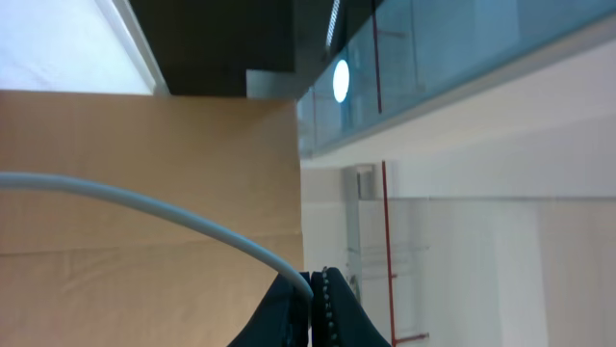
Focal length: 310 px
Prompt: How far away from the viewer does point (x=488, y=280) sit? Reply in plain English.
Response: In this image, the depth of point (x=488, y=280) is roughly 2.29 metres.

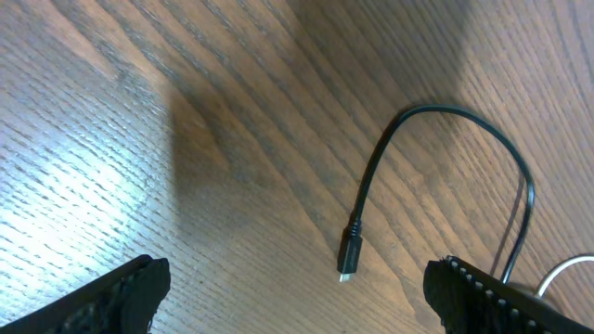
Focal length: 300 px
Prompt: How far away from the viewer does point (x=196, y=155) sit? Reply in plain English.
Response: In this image, the depth of point (x=196, y=155) is roughly 0.14 metres.

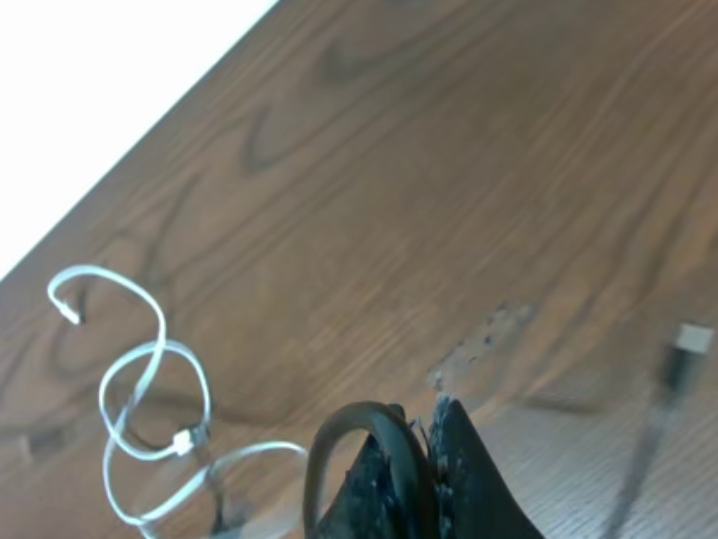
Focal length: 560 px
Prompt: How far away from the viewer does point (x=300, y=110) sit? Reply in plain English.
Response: In this image, the depth of point (x=300, y=110) is roughly 0.43 metres.

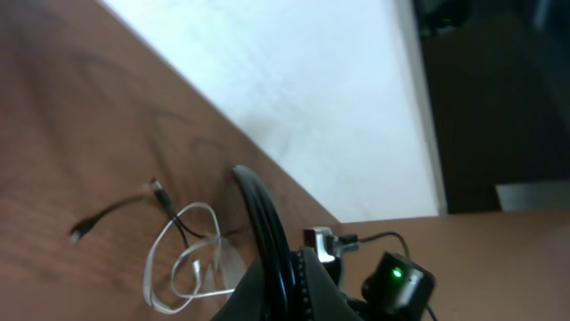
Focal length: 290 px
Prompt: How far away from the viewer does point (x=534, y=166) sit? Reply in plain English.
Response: In this image, the depth of point (x=534, y=166) is roughly 0.79 metres.

